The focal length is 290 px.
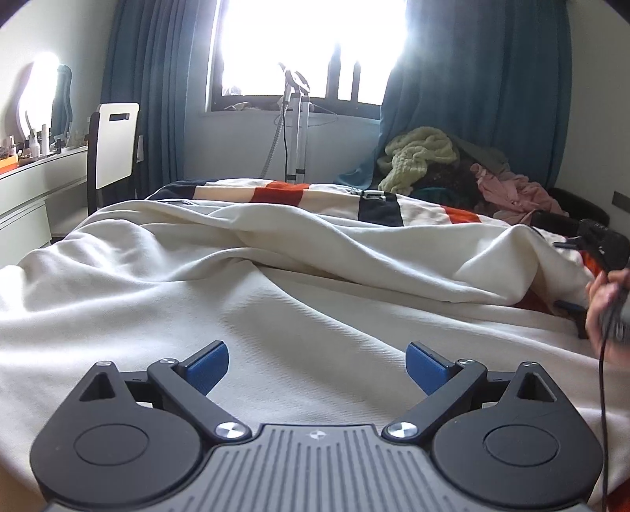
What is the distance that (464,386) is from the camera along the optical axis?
0.254 ft

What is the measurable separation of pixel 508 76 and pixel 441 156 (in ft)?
2.98

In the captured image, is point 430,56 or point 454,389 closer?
point 454,389

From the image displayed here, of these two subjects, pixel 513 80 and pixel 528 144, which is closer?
pixel 513 80

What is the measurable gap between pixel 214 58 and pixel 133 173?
2.999 ft

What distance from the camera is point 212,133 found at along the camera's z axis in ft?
5.09

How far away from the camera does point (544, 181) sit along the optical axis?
5.205 ft

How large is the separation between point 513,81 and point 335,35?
1.18 metres

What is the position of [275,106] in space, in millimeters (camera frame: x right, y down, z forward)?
(-258, -1003, 1534)

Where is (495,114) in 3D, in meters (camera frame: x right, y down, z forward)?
(1.108, -1.006, 1.397)

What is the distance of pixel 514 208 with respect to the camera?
3.756 feet

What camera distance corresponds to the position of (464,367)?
9.3cm

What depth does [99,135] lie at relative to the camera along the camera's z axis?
81.1 centimetres

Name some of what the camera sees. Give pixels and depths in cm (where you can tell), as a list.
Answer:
- chair [113,157]: 96.4 cm
- counter [34,177]
- large cream-white garment [275,283]
- garment steamer stand [295,130]: 149.9 cm

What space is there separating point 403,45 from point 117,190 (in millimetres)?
1842

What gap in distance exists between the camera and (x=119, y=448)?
0.04 meters

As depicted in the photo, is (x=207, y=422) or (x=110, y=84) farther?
(x=110, y=84)

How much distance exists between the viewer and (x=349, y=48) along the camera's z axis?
4.656ft
